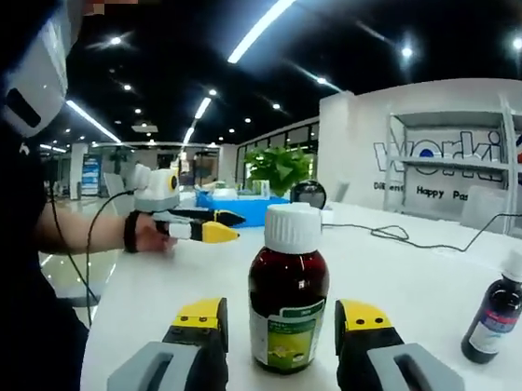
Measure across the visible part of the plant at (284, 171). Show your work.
Physical span ~ 25.9 cm
Edge pixels: (251, 171), (309, 171)
Apparent span = 309 - 251 = 58 px
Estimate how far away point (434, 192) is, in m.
1.98
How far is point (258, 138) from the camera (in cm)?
586.7
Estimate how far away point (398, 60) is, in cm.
184.8
